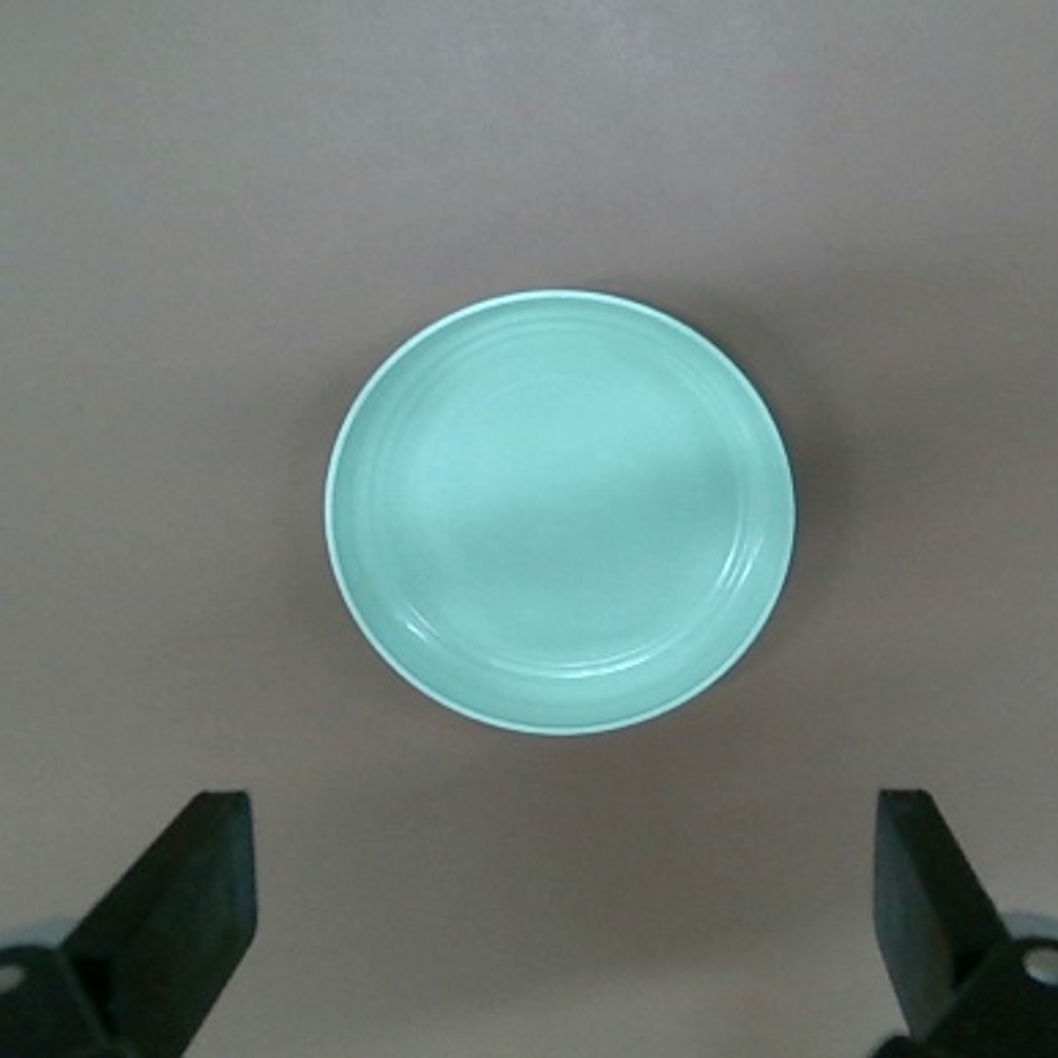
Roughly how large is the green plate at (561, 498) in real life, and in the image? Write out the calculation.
Actual size ≈ 19.7 cm
Opposite edges: (398, 350), (721, 673)
Apparent size = √((721 - 398)² + (673 - 350)²) = 457 px
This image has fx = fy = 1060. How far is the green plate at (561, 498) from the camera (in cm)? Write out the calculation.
Distance = focal length · actual size / apparent size = 1060 · 19.7 / 457 = 45.7 cm
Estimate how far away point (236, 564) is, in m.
0.477
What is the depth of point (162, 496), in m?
0.469
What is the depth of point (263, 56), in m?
0.427
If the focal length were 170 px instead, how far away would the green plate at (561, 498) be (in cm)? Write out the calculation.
Distance = focal length · actual size / apparent size = 170 · 19.7 / 457 = 7.3 cm
